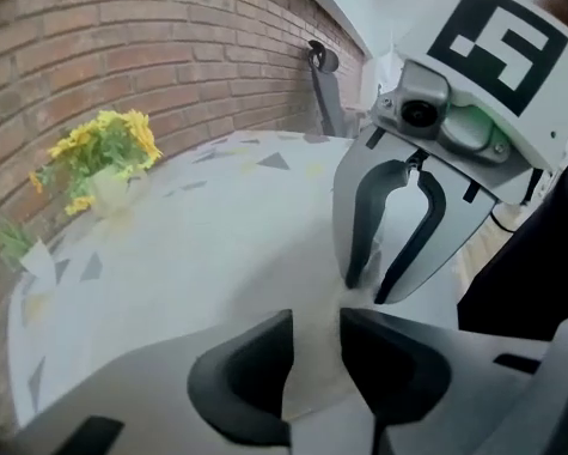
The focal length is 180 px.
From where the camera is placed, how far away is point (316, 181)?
275 millimetres

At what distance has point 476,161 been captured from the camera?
0.074 meters

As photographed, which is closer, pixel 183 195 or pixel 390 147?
pixel 390 147

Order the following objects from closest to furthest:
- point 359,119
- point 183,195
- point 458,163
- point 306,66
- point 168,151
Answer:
1. point 458,163
2. point 183,195
3. point 168,151
4. point 306,66
5. point 359,119

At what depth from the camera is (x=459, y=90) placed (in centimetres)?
5.5

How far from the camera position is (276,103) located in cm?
74.0

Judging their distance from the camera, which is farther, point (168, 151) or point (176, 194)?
point (168, 151)

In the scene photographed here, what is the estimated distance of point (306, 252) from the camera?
0.171m

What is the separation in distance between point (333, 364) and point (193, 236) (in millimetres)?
191

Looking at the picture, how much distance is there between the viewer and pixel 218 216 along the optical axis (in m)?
0.232

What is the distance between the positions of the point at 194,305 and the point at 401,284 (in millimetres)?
164

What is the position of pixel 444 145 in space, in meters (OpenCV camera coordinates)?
(0.104, -0.055, 0.083)

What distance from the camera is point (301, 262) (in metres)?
0.162

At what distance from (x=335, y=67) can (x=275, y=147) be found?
94.9cm

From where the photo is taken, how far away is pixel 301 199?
240 mm

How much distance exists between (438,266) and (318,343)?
98 mm

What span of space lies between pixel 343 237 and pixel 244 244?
10.4 centimetres

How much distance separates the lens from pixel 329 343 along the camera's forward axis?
0.351 feet

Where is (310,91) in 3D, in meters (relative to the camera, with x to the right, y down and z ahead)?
(0.134, -0.835, 0.936)

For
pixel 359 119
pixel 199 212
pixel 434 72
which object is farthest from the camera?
pixel 359 119

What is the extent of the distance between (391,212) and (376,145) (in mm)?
117

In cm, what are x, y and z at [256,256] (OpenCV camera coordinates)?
(-2.7, 2.8, 17.4)

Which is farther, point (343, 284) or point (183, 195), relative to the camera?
point (183, 195)
